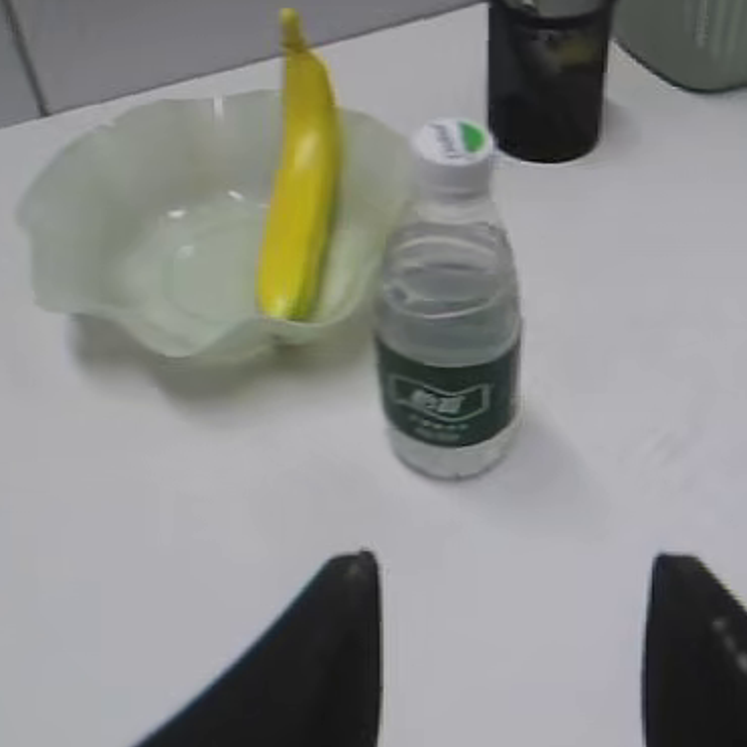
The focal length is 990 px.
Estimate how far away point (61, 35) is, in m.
0.647
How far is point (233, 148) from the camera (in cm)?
59.5
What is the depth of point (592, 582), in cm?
42.5
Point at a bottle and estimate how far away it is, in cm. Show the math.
Position in the image: (451, 305)
Endpoints: (376, 299), (519, 299)
Size in pixels = 519 − 376 = 143 px
Actual size ≈ 5.8 cm
Distance = focal length × actual size / size in pixels = 990 × 5.8 / 143 = 40.2 cm
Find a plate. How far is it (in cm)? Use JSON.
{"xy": [95, 237], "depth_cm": 53.6}
